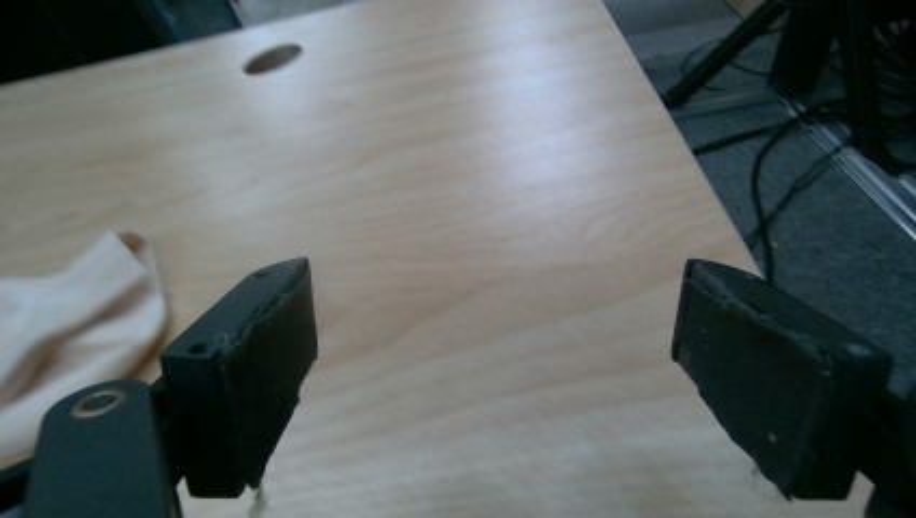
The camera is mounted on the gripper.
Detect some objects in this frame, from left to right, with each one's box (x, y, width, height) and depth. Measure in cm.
beige cloth: [0, 233, 169, 235]; 20.7 cm
black cable: [691, 99, 154, 56]; 119.9 cm
black cable: [743, 145, 104, 103]; 109.2 cm
black cable: [750, 121, 47, 162]; 107.6 cm

